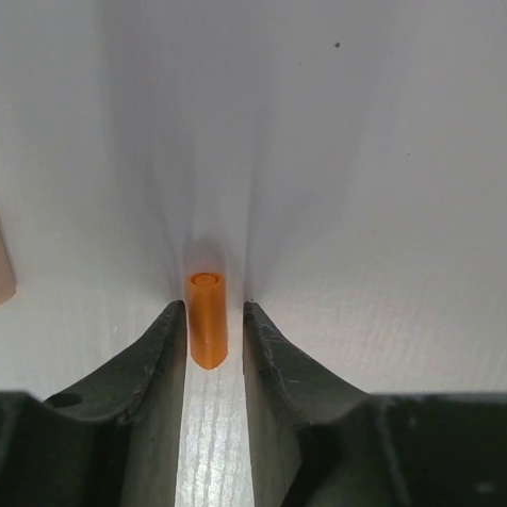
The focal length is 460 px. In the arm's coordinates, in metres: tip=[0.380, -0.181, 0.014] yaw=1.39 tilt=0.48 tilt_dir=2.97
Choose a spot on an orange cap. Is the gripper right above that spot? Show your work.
Orange cap: at (205, 282)
Where the gripper would land: (213, 311)
Gap right in the picture ~ -0.002 m
Gap up in the picture ~ 0.011 m
Picture right, in the arm's axes = (cos(yaw), sin(yaw)) = (cos(1.39), sin(1.39)) = (0.180, 0.984)
Picture up, in the arm's axes = (-sin(yaw), cos(yaw)) = (-0.984, 0.180)
Move = gap right * picture right + gap up * picture up = -0.002 * (0.180, 0.984) + 0.011 * (-0.984, 0.180) = (-0.011, 0.000) m
Target = tip + move = (0.380, -0.181) + (-0.011, 0.000) = (0.369, -0.181) m
Length of the move = sqrt((-0.011)**2 + 0.000**2) = 0.011 m
Lined up (within 0.02 m)? 0.011 < 0.02, so yes
